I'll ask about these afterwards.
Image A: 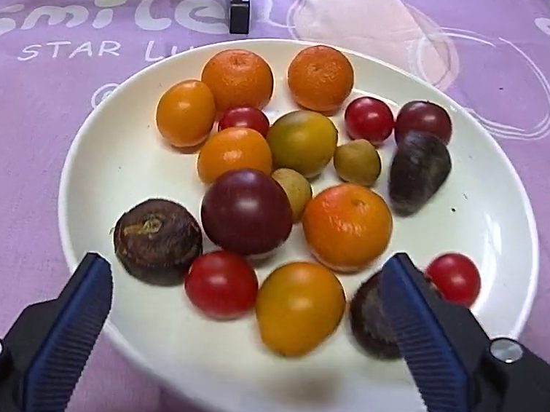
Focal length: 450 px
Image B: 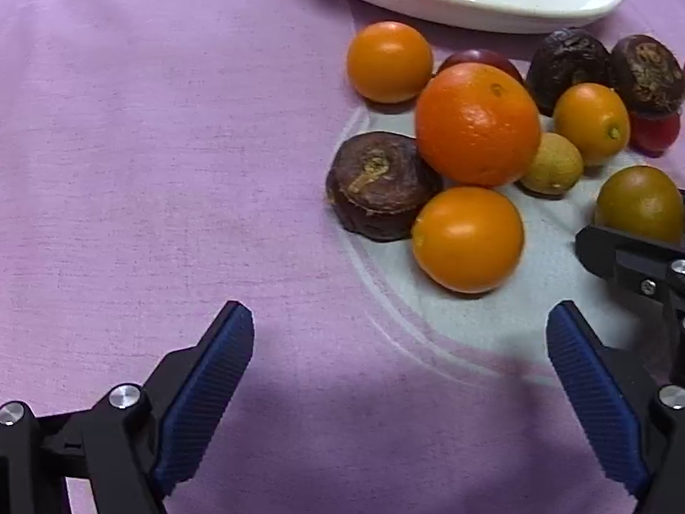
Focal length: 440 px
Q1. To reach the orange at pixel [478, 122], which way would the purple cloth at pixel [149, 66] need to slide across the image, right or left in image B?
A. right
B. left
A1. A.

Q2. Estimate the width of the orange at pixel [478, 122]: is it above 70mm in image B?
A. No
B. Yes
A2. A.

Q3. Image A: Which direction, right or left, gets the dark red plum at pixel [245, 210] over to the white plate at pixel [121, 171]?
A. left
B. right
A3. A.

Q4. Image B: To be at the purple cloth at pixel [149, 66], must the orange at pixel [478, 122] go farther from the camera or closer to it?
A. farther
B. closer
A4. A.

